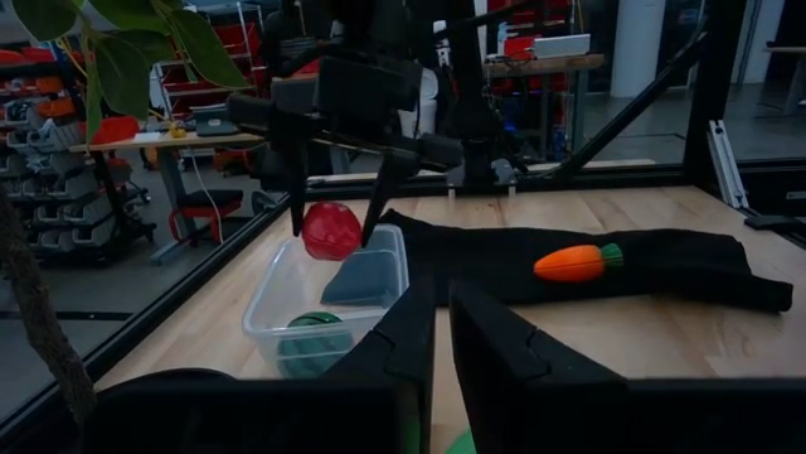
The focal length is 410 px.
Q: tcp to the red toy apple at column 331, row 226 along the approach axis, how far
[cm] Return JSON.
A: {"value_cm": 20.4}
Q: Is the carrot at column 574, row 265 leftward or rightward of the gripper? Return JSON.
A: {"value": "right"}
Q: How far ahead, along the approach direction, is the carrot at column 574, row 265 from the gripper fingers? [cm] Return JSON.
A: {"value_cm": 30.5}
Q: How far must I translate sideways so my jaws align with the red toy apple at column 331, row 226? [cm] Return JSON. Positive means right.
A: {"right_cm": -6.9}
